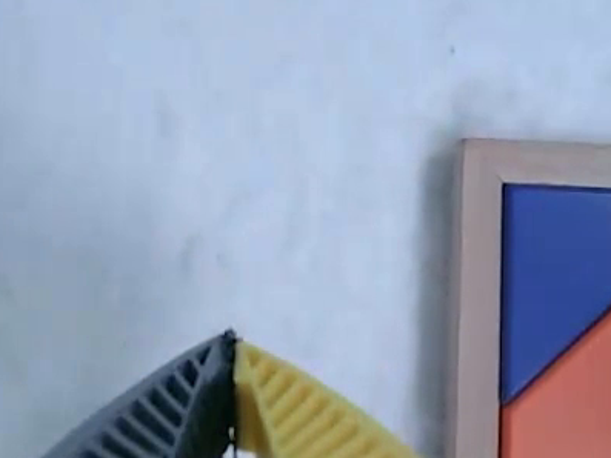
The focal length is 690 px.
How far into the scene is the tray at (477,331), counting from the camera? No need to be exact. About 15 cm
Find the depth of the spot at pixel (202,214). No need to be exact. About 16 cm
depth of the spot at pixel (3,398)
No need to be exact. About 15 cm
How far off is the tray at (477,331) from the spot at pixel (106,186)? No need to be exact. About 9 cm
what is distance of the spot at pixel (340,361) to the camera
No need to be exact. About 16 cm
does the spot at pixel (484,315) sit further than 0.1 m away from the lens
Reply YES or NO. YES
